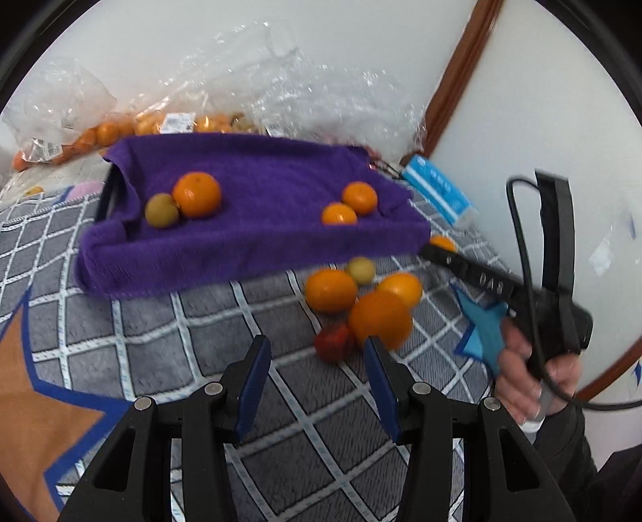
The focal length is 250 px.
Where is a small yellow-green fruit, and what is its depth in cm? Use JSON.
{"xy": [161, 211], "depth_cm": 15.1}
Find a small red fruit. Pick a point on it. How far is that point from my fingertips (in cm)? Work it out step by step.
Where the fingertips would meet: at (316, 343), depth ≈ 13.1 cm
Small red fruit: at (335, 341), depth ≈ 13.7 cm
Ahead = object depth − fingertip depth = 13.7 − 13.1 = 0.6 cm
Right of the fingertips ≈ 1.1 cm
Down from the fingertips ≈ 0.1 cm
Distance = √(ahead² + right² + down²) = √(0.6² + 1.1² + 0.1²) = 1.3 cm
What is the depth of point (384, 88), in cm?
27.8
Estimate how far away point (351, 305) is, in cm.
16.8
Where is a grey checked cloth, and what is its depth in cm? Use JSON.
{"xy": [317, 455], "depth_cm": 10.1}
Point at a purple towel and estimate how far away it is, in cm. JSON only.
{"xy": [277, 185], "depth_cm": 26.6}
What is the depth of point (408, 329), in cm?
14.8
